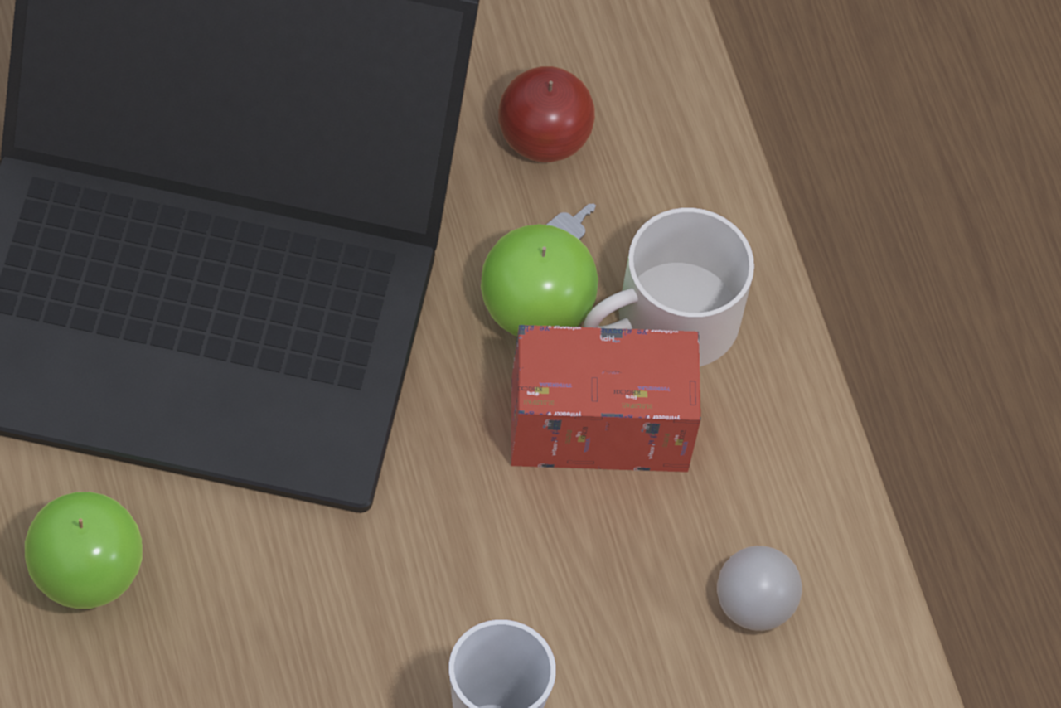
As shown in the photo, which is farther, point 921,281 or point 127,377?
point 921,281

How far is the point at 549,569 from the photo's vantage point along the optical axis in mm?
2338

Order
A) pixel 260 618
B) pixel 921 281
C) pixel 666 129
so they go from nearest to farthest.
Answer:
1. pixel 260 618
2. pixel 666 129
3. pixel 921 281

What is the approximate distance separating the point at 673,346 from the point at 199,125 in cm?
37.1

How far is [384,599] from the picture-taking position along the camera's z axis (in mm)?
2319

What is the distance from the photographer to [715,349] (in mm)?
2407

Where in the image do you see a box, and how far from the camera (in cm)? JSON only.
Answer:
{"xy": [605, 398], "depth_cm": 231.3}

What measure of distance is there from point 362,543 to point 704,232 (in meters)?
0.33

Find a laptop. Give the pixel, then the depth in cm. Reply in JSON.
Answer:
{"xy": [224, 230], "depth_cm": 243.1}

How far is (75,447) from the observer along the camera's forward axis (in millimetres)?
2347

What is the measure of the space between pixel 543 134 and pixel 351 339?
0.20 meters

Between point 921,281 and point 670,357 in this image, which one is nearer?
point 670,357

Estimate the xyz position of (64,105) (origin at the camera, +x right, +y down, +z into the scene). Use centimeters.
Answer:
(-32.7, -17.4, 242.1)

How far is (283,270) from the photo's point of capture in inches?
95.29

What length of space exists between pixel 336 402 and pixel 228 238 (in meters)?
0.15

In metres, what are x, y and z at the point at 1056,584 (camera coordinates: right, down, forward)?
(0.514, 0.225, 3.373)

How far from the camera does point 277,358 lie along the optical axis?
2.39 metres

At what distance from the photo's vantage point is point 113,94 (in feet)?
7.91

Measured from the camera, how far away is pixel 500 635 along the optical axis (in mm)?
2206
